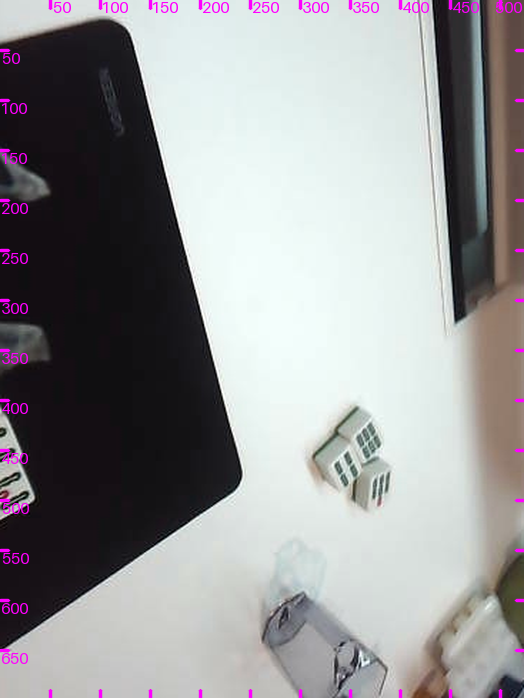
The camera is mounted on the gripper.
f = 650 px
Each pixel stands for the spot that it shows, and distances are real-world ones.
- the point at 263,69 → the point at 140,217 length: 0.128 m
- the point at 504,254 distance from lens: 0.680 m
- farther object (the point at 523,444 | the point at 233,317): The point at 523,444
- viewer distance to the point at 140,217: 0.402 m
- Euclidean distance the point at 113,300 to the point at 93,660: 0.303 m
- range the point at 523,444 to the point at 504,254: 0.315 m
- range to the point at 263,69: 0.419 m
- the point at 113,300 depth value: 0.413 m
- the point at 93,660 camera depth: 0.528 m
